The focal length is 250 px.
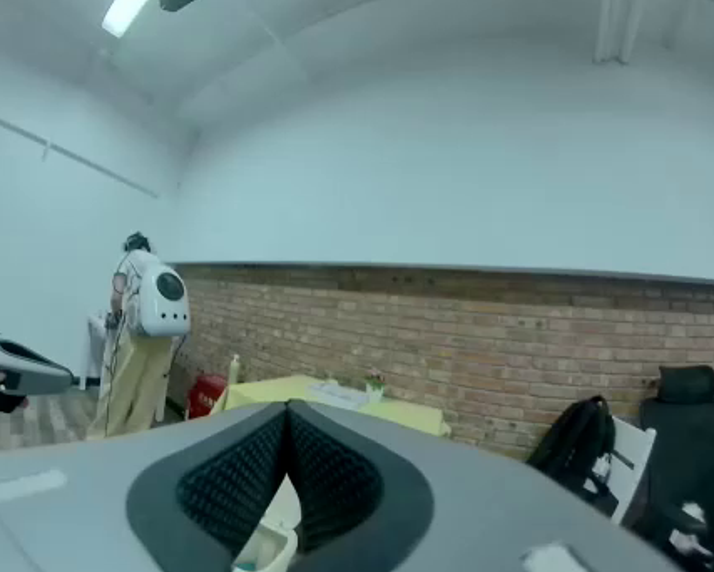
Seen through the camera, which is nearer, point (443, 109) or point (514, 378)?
point (514, 378)

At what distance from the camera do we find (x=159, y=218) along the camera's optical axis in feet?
6.825

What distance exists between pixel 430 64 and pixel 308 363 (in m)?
2.189

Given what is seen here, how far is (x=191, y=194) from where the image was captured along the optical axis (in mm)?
2163

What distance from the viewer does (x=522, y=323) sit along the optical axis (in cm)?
113.5

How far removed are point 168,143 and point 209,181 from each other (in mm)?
833

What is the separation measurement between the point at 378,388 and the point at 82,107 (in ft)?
10.868

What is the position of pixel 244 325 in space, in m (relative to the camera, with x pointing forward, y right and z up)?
(1.683, -0.799, -0.293)

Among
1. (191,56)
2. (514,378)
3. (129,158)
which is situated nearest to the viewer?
(514,378)

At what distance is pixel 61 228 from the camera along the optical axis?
117.7cm

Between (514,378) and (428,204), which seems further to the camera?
(428,204)

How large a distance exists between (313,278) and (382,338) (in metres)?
0.572

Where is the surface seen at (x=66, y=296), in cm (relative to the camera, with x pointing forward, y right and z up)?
(126.0, -245.1, -11.9)

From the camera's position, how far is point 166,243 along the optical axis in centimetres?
214.2

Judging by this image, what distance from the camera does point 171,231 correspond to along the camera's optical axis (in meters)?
2.155

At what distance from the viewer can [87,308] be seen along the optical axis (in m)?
1.451

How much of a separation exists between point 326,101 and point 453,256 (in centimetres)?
157.5

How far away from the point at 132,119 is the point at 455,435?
143.70 inches

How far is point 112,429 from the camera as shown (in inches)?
37.47

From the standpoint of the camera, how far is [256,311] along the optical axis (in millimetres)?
1678

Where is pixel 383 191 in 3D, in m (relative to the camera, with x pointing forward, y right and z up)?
(1.381, 0.161, 0.522)

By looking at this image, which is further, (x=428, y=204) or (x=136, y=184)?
(x=136, y=184)

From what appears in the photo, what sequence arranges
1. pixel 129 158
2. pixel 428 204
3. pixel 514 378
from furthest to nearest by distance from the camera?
pixel 129 158 → pixel 428 204 → pixel 514 378
